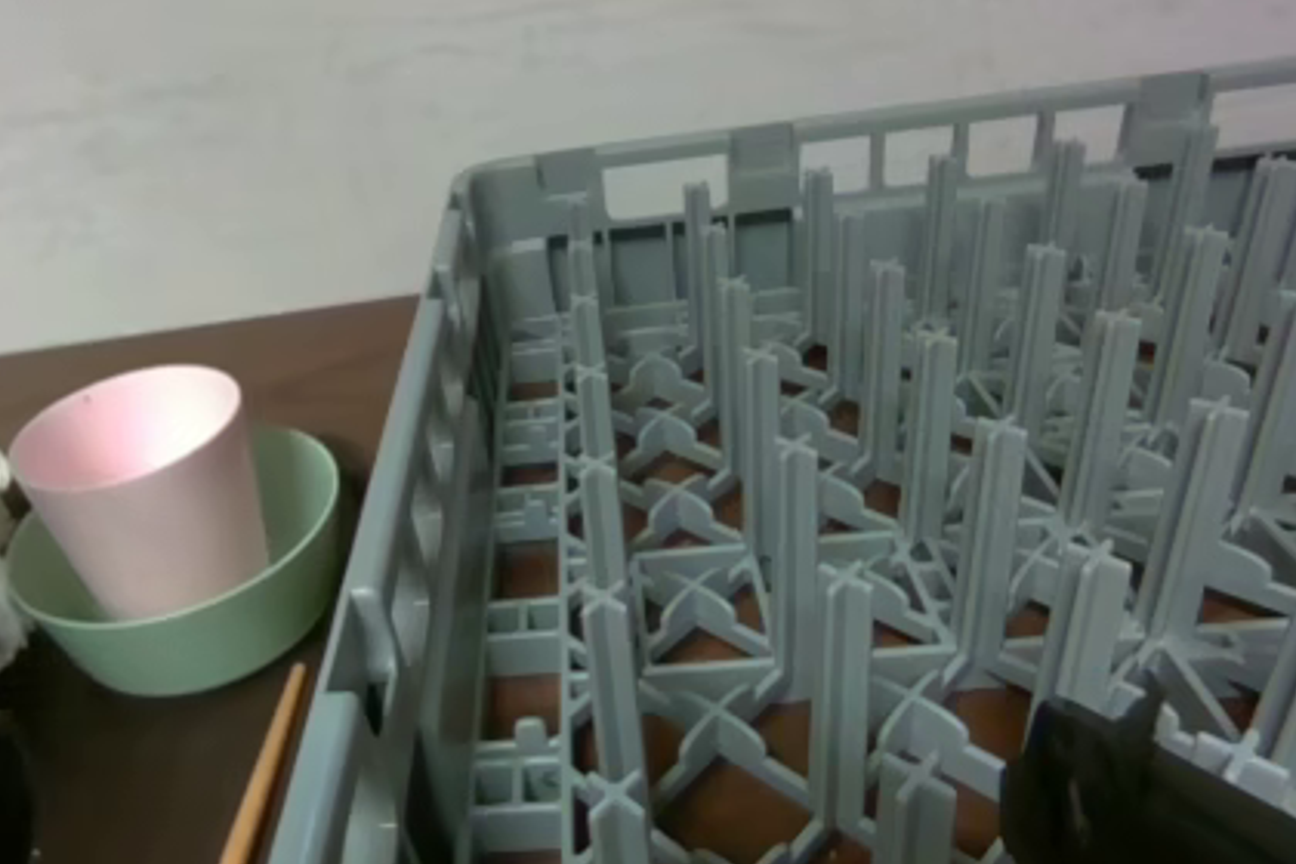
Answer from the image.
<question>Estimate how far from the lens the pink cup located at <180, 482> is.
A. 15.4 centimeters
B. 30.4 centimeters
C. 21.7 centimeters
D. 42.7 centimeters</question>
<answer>B</answer>
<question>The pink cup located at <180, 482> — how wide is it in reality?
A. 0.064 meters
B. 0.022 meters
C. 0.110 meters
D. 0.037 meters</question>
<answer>A</answer>
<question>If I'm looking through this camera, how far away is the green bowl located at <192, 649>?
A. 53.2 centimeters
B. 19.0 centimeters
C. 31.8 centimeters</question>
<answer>C</answer>
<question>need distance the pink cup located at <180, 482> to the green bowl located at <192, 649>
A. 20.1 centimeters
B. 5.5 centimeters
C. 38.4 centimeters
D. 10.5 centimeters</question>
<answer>B</answer>
